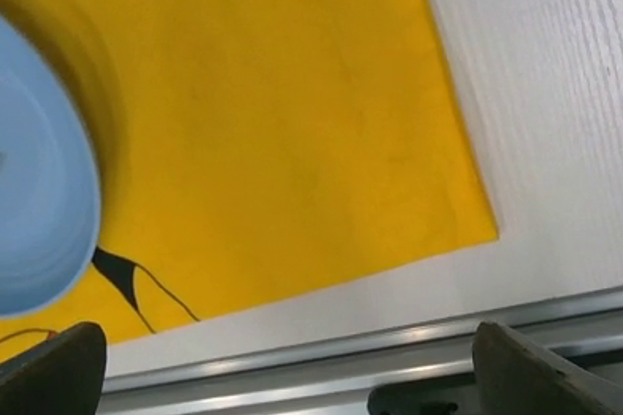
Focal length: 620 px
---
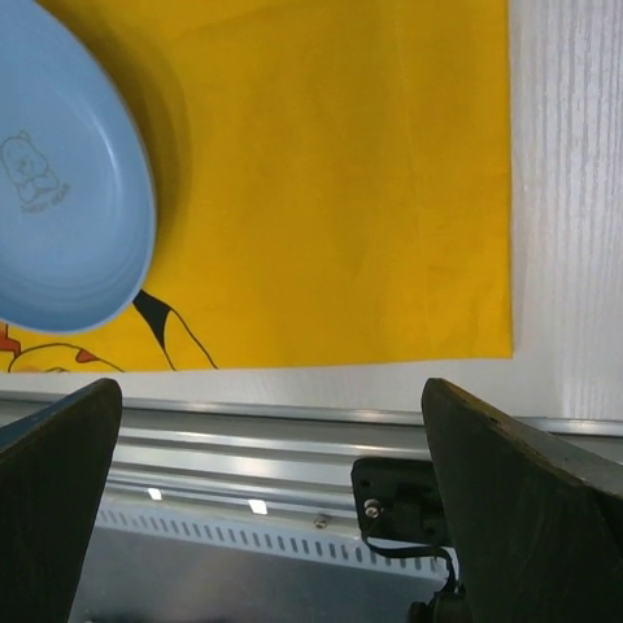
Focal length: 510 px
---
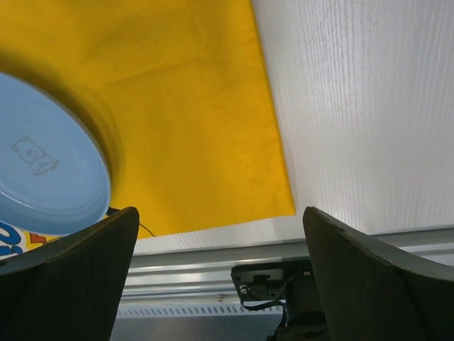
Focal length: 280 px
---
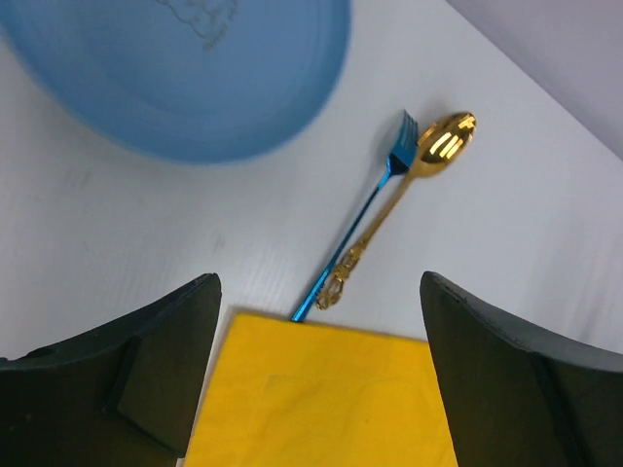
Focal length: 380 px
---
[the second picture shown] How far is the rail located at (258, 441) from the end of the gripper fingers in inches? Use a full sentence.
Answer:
The distance from the fingertips to the rail located at (258, 441) is 9.0 inches.
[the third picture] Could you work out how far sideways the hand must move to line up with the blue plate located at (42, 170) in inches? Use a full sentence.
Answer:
Relative to the jaws, the side-to-side position of the blue plate located at (42, 170) is 8.0 inches to the left.
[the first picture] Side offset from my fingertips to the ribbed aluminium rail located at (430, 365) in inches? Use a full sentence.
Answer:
For the fingers to line up with the ribbed aluminium rail located at (430, 365), the hand should shift 3.0 inches to the right.
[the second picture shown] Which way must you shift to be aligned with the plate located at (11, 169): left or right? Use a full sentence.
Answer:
Compared with the jaws, the plate located at (11, 169) is off to the left.
